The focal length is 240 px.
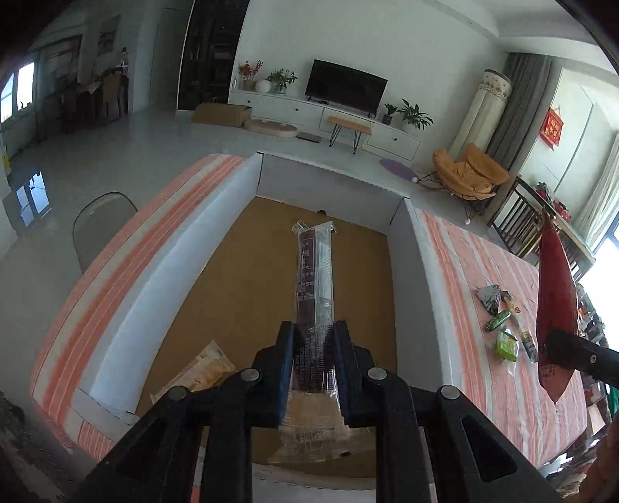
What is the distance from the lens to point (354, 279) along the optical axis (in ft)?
1.271

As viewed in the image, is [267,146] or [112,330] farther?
[267,146]

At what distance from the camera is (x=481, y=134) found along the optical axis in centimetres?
198.9

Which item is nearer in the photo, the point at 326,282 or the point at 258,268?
the point at 326,282

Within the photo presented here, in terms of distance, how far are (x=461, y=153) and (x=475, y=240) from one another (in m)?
2.321

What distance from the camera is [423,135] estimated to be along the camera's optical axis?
245.7 cm

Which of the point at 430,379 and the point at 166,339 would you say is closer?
the point at 430,379

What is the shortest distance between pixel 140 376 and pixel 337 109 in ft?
9.277

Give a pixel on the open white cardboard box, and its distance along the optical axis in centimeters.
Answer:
[216,236], 34.6 centimeters

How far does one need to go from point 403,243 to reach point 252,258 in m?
0.254

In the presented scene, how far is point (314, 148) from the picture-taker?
7.497ft

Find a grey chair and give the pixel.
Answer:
(98, 225)

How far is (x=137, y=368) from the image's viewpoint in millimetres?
180

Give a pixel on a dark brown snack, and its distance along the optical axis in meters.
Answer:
(314,279), 0.125 meters

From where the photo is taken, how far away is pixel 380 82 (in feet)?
7.117

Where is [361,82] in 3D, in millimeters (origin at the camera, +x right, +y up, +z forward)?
(580, 1940, 2215)

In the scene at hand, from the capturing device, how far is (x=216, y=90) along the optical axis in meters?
2.339

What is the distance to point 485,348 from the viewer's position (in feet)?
1.114

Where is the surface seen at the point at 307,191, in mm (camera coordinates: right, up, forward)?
(-4, 120, 472)

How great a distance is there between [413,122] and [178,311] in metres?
2.967

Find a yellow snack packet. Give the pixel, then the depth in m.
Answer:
(200, 370), 0.219 m
